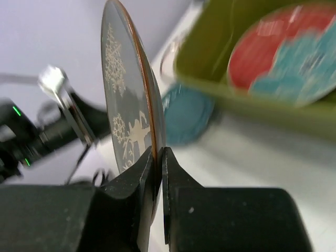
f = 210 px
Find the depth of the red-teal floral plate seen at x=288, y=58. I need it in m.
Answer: 0.399 meters.
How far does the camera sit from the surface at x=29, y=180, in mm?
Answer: 762 millimeters from the camera.
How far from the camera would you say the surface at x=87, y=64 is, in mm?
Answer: Estimated at 713 millimeters.
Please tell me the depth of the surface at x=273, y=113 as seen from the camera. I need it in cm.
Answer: Somewhere near 29.3 centimeters.
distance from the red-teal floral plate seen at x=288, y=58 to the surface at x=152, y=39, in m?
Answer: I get 0.544 meters.
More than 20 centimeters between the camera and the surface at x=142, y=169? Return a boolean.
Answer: false
